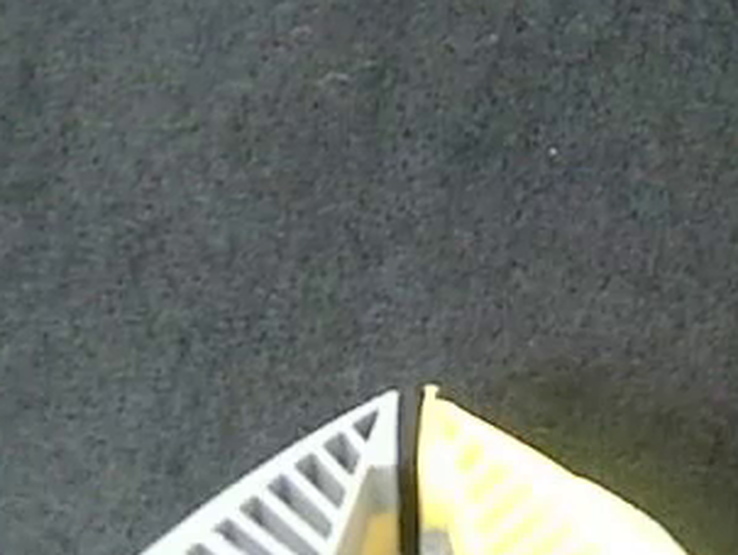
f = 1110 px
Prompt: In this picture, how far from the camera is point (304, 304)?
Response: 0.151 m, roughly.

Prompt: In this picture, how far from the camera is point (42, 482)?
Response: 0.151 m, roughly.

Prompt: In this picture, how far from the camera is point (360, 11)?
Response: 0.157 m, roughly.

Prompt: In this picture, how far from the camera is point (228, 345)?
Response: 0.151 m, roughly.

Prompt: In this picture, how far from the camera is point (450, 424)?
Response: 0.124 m, roughly.

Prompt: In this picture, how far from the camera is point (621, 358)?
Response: 0.144 m, roughly.

